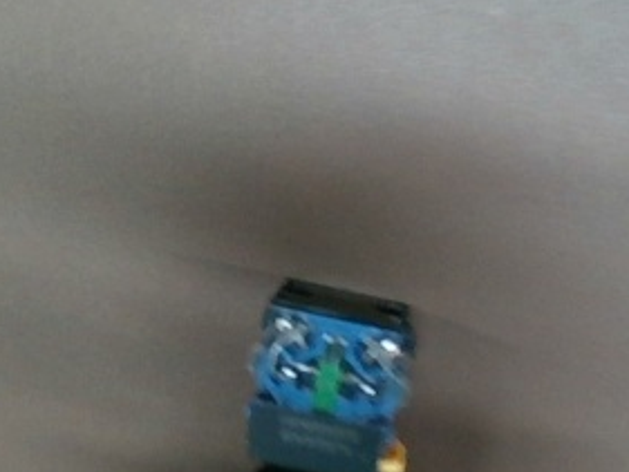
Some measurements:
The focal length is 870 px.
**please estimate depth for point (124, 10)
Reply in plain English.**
That's 0.215 m.

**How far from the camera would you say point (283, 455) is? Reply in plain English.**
The depth is 0.202 m.

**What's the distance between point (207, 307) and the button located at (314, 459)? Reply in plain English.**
roughly 0.051 m

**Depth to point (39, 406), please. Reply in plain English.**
Looks like 0.236 m.

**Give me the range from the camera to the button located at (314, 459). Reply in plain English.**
0.201 m.

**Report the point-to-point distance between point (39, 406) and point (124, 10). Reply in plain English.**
Roughly 0.106 m.

